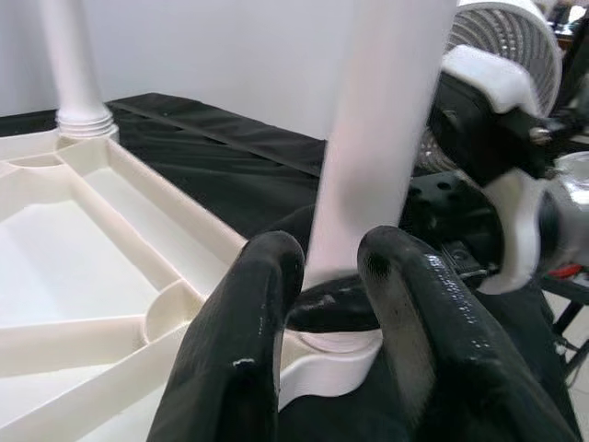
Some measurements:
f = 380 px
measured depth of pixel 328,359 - 7 inches
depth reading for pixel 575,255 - 7 inches
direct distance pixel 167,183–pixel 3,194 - 5 inches
